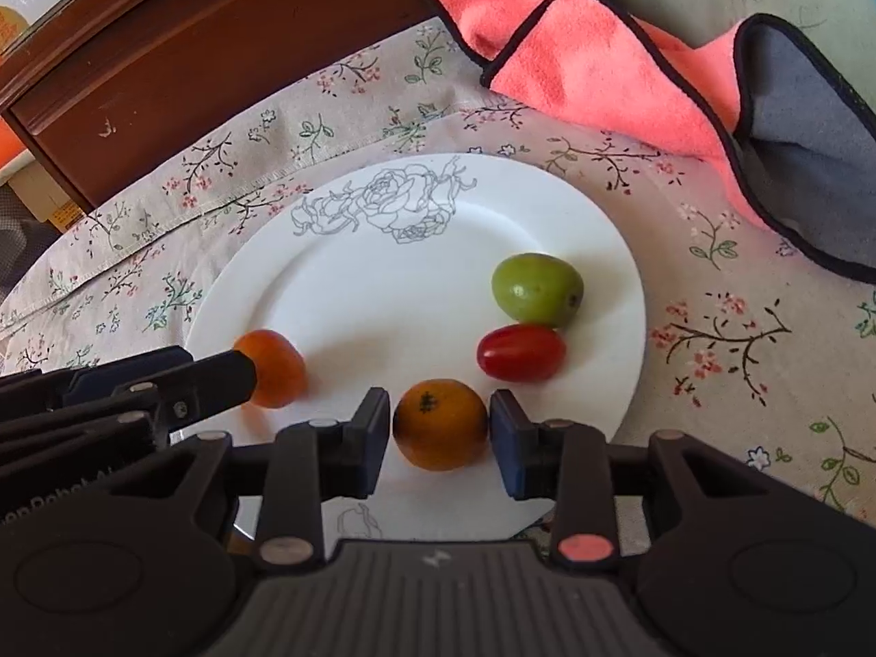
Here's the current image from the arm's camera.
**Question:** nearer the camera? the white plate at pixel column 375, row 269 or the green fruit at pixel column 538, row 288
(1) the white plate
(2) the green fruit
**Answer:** 2

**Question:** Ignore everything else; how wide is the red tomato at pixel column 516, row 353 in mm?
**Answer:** 20 millimeters

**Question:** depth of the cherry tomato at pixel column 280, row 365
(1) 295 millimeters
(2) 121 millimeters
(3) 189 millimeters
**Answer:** 3

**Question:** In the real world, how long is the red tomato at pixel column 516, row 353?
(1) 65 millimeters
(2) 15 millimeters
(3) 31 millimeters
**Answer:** 3

